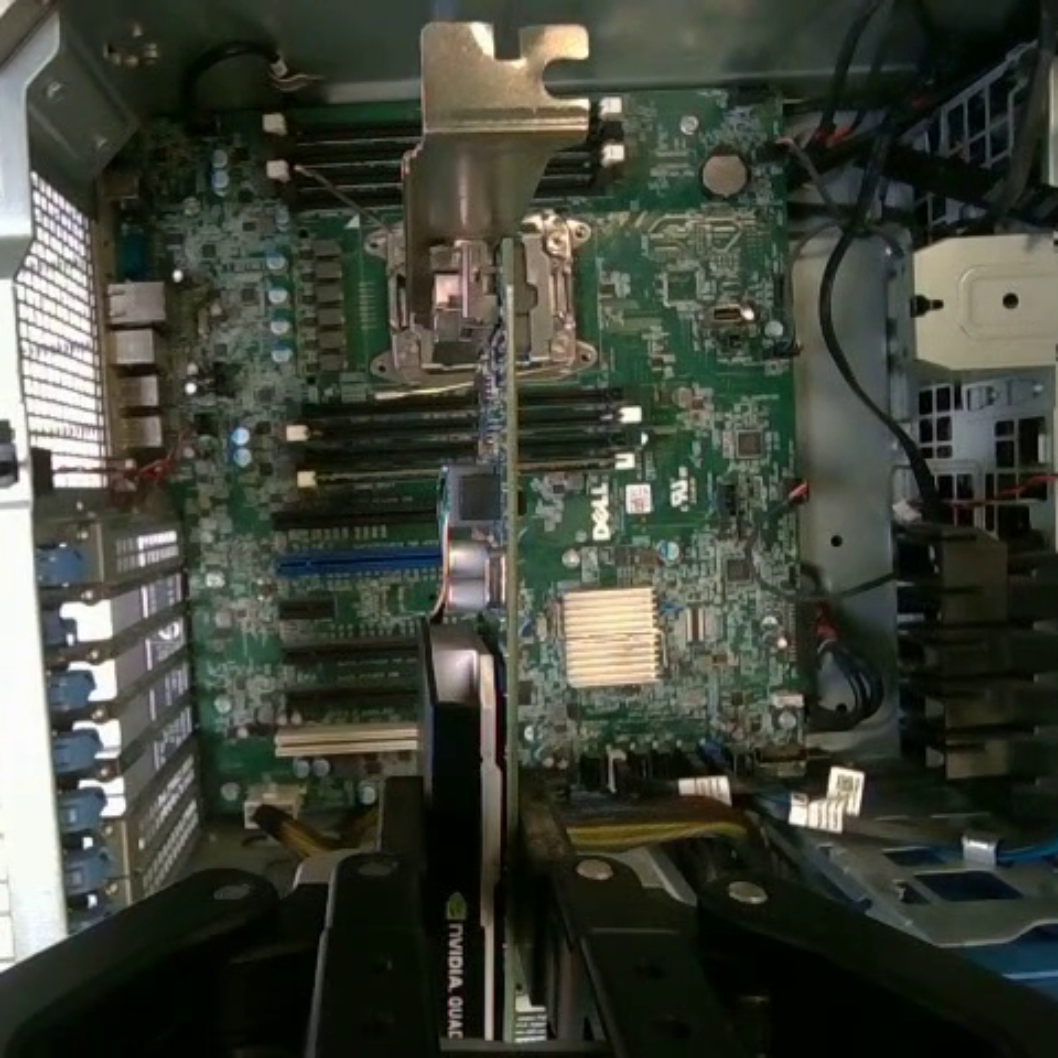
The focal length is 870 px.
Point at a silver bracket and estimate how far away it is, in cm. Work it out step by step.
Location: (999, 298)
Endpoints: (1010, 236), (1010, 369)
Size in the image = 369 − 236 = 133 px
Actual size ≈ 4.8 cm
Distance = focal length × actual size / size in the image = 870 × 4.8 / 133 = 31.4 cm
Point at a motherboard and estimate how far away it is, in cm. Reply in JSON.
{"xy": [318, 463], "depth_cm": 39.0}
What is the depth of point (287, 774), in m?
0.405
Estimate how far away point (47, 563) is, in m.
0.274
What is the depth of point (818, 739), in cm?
41.2
